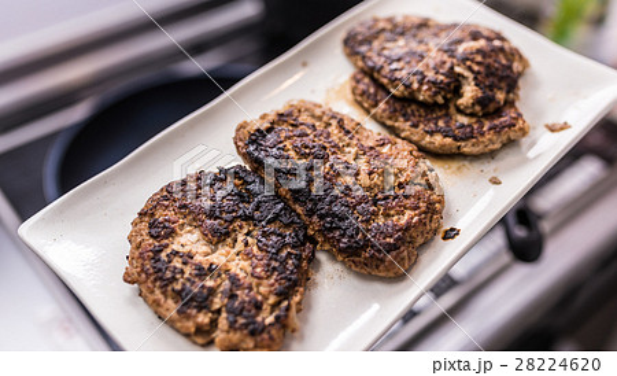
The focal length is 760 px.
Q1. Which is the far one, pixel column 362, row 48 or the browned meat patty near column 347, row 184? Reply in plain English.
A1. Looks like pixel column 362, row 48.

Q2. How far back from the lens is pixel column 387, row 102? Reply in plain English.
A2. Close to 0.423m.

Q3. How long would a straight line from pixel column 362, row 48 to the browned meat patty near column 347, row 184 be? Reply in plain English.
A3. approx 0.101m

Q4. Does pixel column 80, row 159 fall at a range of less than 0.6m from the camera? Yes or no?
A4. yes

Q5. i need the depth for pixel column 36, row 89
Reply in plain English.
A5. Around 0.448m.

